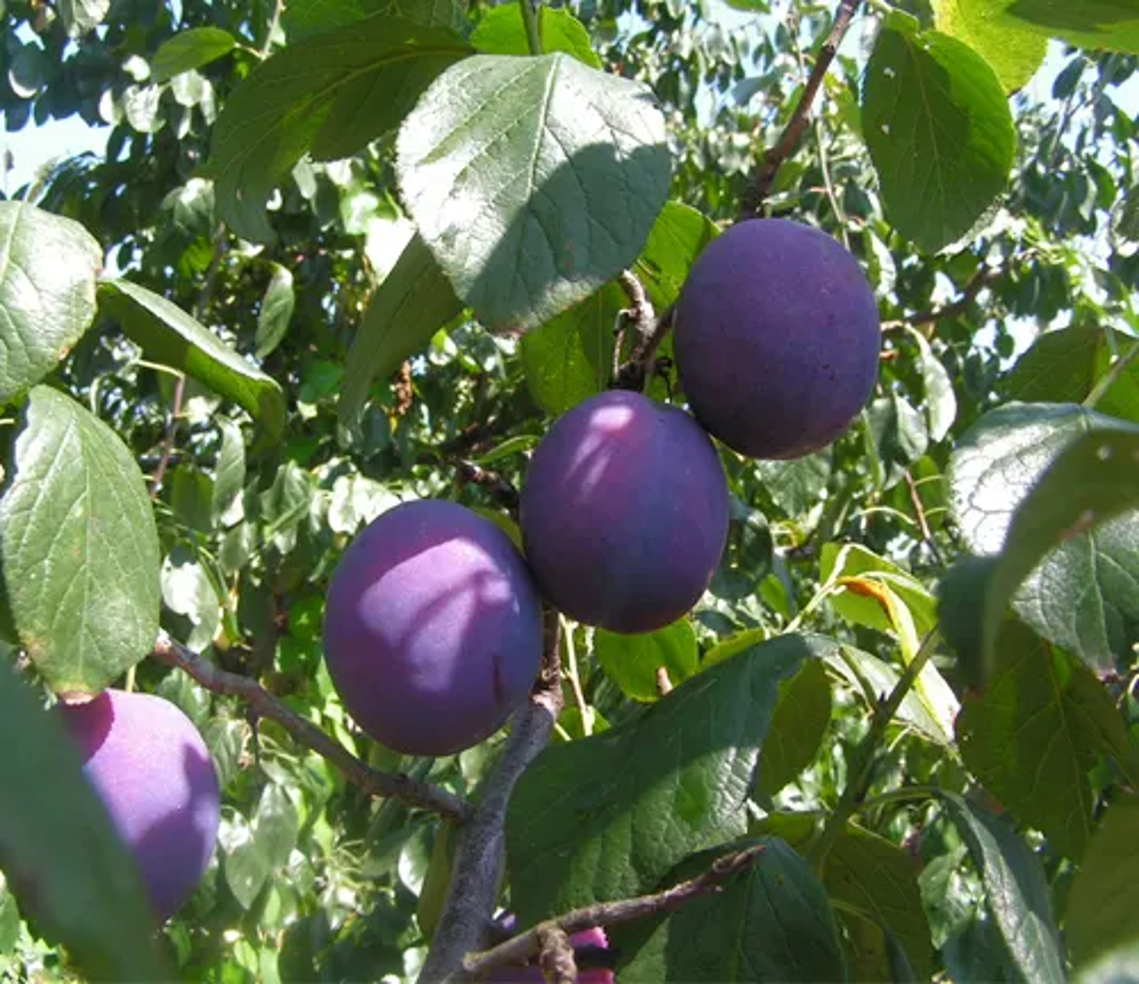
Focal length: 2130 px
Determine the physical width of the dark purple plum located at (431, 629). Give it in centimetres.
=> 4 cm.
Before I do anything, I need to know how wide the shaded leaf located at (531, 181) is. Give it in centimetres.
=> 5 cm.
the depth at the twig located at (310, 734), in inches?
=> 16 in.
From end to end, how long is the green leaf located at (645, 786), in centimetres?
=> 7 cm.
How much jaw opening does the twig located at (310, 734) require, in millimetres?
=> 4 mm.
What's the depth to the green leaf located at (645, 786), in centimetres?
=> 38 cm.
